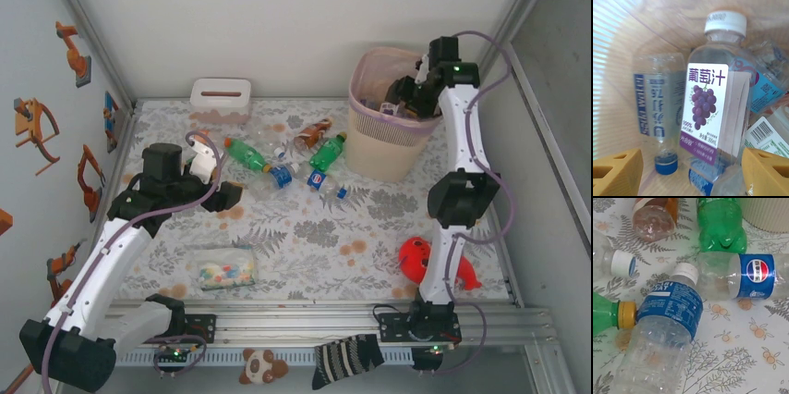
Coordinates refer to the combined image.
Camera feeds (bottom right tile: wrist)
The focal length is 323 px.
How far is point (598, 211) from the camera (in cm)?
46.3
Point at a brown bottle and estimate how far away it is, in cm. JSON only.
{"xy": [656, 204], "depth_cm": 39.2}
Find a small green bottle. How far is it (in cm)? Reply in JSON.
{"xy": [719, 212], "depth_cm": 40.6}
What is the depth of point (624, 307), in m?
0.341
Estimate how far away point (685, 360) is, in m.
0.318
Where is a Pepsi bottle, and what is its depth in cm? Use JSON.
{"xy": [754, 276], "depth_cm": 36.9}
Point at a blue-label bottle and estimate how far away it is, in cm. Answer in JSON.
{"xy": [664, 330], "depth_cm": 31.1}
